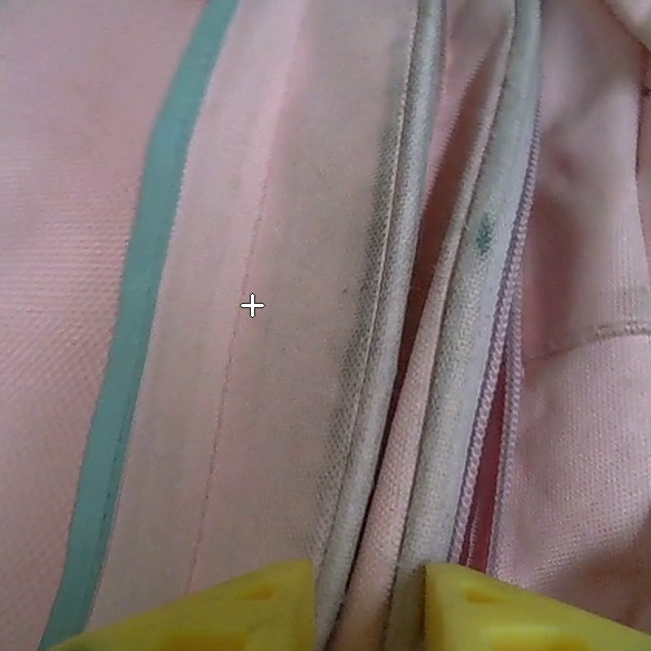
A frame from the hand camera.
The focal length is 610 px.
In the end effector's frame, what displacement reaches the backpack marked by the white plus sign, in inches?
The TCP reaches the backpack marked by the white plus sign after a tool-frame translation of 0.9 inches left, 1.1 inches up and 1.9 inches forward.
